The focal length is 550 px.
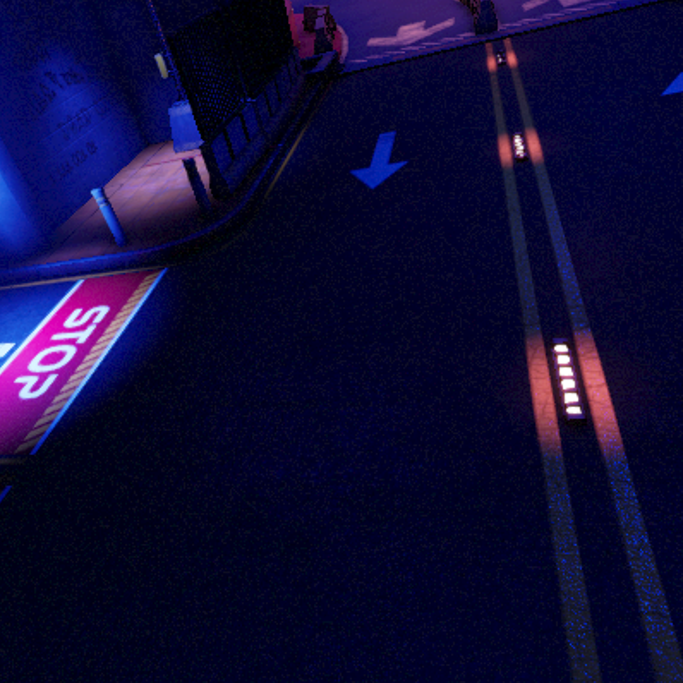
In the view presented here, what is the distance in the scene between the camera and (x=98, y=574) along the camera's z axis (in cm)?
467

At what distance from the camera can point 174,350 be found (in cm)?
745

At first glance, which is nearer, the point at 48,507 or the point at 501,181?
the point at 48,507

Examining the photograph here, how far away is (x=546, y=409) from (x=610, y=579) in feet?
5.77

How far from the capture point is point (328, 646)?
380 cm

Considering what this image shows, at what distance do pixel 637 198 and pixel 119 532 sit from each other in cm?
789

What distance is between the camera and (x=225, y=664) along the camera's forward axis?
3.80 metres

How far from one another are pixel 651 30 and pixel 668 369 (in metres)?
12.3

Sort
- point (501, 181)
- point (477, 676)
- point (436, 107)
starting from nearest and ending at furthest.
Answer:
point (477, 676), point (501, 181), point (436, 107)

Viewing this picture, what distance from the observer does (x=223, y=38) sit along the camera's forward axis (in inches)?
467

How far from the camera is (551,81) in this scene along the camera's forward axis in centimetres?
1301

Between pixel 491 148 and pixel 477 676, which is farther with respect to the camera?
pixel 491 148

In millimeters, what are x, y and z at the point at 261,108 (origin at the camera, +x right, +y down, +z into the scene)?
(-1872, -5158, 13033)

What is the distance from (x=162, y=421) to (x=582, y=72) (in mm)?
11877

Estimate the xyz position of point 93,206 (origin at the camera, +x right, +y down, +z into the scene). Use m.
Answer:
(-5.77, -3.04, 12.73)

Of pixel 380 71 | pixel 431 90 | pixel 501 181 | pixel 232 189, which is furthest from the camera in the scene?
pixel 380 71

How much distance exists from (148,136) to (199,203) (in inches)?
278

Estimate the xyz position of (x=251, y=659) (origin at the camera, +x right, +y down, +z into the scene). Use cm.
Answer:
(-68, 238, 380)

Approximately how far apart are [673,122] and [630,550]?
27.5 ft

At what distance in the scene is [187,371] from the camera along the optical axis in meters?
6.99

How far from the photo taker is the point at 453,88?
1428 centimetres

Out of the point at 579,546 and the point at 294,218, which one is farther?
the point at 294,218

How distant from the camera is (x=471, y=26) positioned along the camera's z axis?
19.3 m
